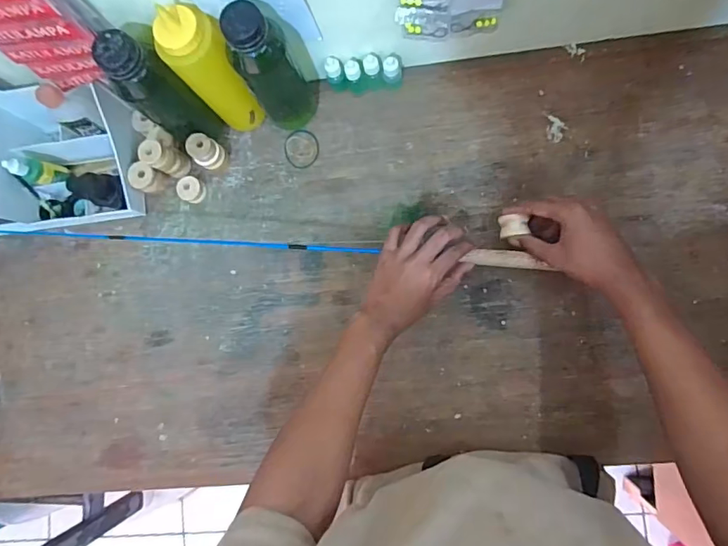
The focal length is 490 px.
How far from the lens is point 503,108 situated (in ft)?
1.96

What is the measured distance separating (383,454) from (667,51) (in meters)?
0.58

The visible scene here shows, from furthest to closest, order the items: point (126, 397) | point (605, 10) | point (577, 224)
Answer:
1. point (126, 397)
2. point (605, 10)
3. point (577, 224)

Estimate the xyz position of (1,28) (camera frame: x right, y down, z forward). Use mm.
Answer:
(-333, -225, 458)

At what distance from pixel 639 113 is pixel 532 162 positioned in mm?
135

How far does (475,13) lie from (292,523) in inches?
19.46

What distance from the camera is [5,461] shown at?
0.63 meters

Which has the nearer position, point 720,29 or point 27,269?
point 720,29

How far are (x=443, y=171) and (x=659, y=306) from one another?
0.937ft

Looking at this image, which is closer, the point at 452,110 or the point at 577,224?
the point at 577,224

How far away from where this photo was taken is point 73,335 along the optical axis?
0.64 meters

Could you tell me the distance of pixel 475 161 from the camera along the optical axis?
601 millimetres

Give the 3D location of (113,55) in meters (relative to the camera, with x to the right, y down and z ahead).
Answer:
(-0.232, -0.201, 0.460)

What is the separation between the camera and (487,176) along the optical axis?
59.7cm

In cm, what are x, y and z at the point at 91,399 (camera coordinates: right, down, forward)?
(-34.7, 16.1, 63.2)

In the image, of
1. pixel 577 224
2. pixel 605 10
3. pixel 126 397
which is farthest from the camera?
pixel 126 397

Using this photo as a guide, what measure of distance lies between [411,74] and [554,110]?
0.593 ft

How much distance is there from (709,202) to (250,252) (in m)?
0.54

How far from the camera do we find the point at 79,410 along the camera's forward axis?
0.63 meters

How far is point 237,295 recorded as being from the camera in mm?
619

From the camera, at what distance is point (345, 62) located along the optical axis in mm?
586

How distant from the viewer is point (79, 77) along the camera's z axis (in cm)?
56.0
